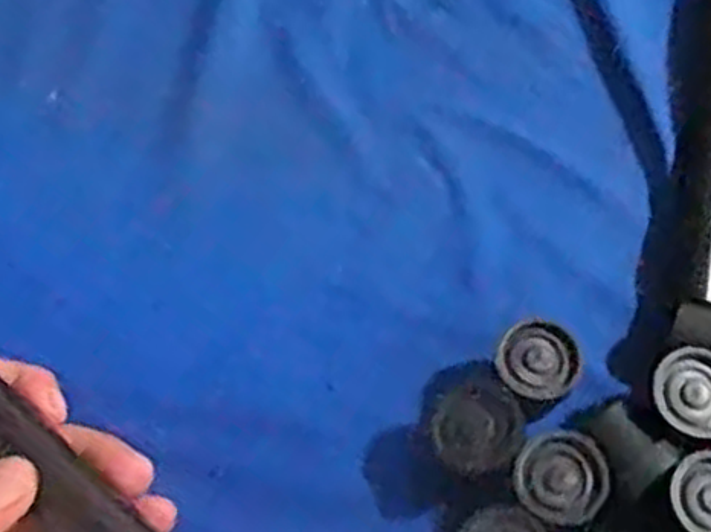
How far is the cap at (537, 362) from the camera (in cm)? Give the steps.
Edges: (492, 362), (581, 362)
Actual span ~ 3.7 cm
Span in pixels = 581 - 492 = 89 px
Focal length ~ 990 px
Distance from the camera = focal length * actual span / span in pixels = 990 * 3.7 / 89 = 41.2 cm
